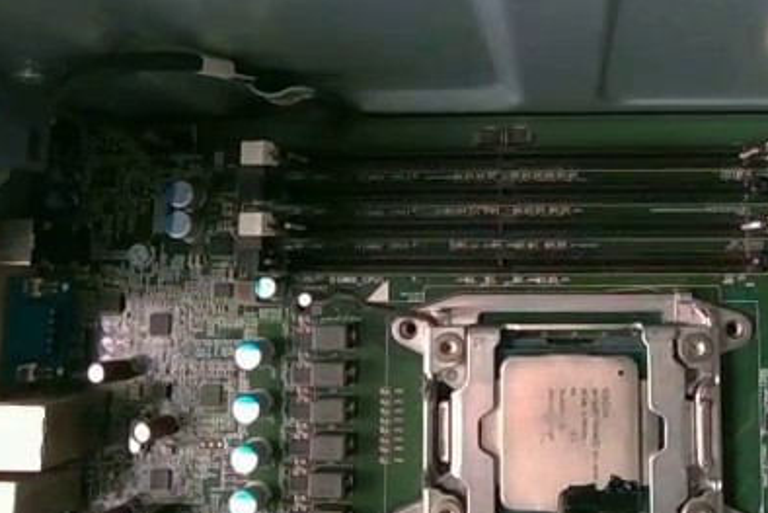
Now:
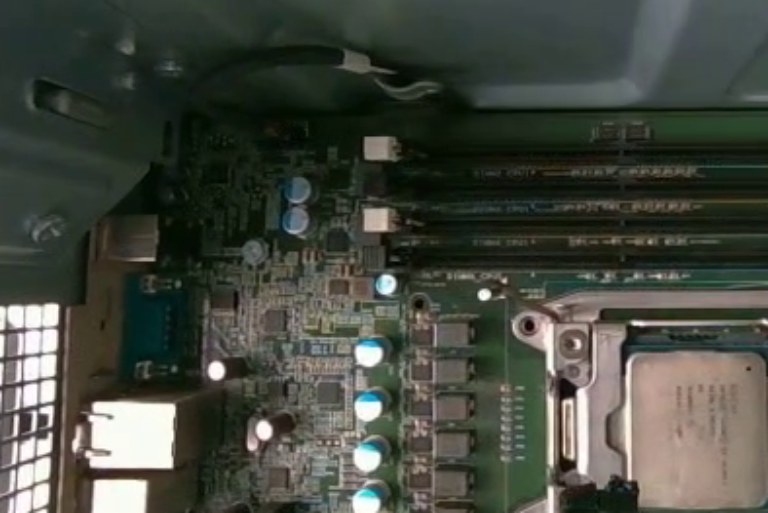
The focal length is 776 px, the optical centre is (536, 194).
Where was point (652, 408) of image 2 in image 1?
[524, 411]
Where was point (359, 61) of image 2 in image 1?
[221, 67]
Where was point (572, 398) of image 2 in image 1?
[447, 401]
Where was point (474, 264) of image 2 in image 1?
[356, 267]
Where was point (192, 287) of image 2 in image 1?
[79, 290]
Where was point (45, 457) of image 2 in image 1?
out of view
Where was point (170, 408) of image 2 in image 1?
[39, 411]
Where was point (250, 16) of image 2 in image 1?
[89, 24]
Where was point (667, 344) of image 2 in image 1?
[542, 347]
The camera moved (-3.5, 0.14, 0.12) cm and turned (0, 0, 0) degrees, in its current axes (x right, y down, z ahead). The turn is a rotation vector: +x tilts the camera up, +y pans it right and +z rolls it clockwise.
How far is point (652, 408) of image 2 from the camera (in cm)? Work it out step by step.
Match in image 1: (524, 411)
Lens distortion: small
With the camera's turn undone = (524, 411) rotated by (0, 0, 0) degrees = (524, 411)
Disparity in x = 524 − 652 = -128 px
Pixels from centre = 524 − 536 = -12 px
Depth = (focal length × move right − pixels from centre × move ahead) / disparity = (776 × (-3.5) − (-12) × 0.12) / (-128) = (-2716 − (-1.44)) / (-128) = -2714.56 / (-128) = 21.2 cm
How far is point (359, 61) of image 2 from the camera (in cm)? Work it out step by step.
Match in image 1: (221, 67)
Lens distortion: small
With the camera's turn undone = (221, 67) rotated by (0, 0, 0) degrees = (221, 67)
Disparity in x = 221 − 359 = -138 px
Pixels from centre = 221 − 536 = -315 px
Depth = (focal length × move right − pixels from centre × move ahead) / disparity = (776 × (-3.5) − (-315) × 0.12) / (-138) = (-2716 − (-37.8)) / (-138) = -2678.2 / (-138) = 19.4 cm
